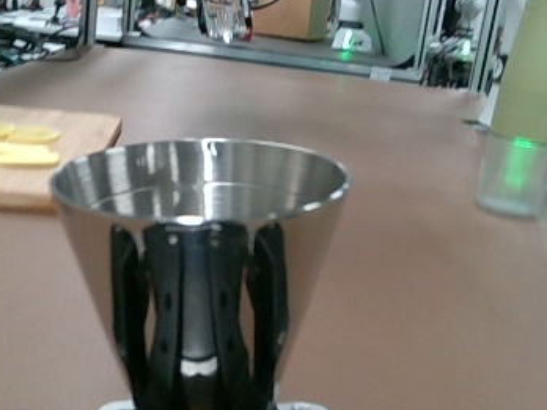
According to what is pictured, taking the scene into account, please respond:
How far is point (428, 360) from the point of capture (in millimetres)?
365

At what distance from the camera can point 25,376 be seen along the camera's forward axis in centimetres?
30.3

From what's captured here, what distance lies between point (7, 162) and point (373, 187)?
0.388 m

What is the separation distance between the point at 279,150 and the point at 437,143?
3.037ft

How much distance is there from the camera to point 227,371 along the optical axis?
90 mm

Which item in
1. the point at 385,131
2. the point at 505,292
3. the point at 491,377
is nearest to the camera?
the point at 491,377

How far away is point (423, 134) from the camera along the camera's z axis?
1058 mm

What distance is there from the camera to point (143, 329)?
87 mm

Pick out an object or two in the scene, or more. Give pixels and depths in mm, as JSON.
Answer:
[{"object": "polished steel cone-shaped cup", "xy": [201, 237], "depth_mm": 78}]

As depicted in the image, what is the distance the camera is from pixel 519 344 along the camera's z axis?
398 mm

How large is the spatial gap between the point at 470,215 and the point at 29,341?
463 mm

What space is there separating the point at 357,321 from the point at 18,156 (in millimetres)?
353

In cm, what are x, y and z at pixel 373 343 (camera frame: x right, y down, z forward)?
(6.0, 8.2, 37.6)

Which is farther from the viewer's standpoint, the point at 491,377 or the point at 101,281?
the point at 491,377

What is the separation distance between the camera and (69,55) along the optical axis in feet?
4.845

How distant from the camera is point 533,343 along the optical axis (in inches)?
15.86

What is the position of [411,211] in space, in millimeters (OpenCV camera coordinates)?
(141, 6, 633)

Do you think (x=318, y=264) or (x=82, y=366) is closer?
(x=318, y=264)
